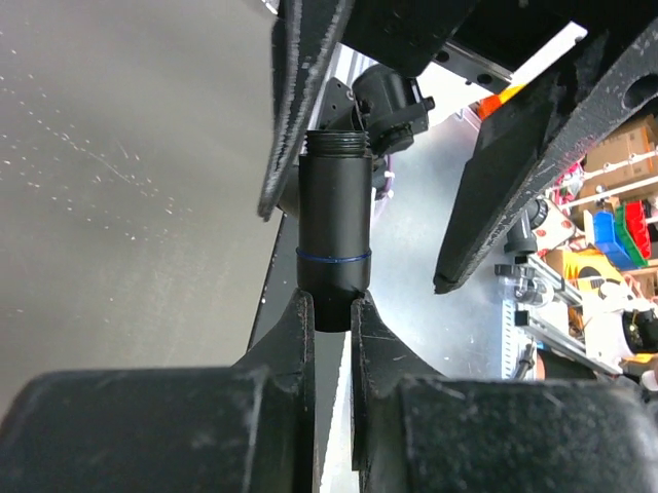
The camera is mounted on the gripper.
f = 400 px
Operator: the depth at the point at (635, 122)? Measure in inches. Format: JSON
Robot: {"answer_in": 140.6}
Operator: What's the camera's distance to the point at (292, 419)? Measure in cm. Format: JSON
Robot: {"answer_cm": 6.2}
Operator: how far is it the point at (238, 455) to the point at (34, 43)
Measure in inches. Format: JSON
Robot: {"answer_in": 16.5}
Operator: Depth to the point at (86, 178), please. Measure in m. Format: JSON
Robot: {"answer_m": 0.332}
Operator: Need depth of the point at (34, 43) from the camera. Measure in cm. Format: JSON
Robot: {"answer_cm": 32.7}
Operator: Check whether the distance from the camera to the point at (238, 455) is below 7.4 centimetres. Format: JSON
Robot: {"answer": true}
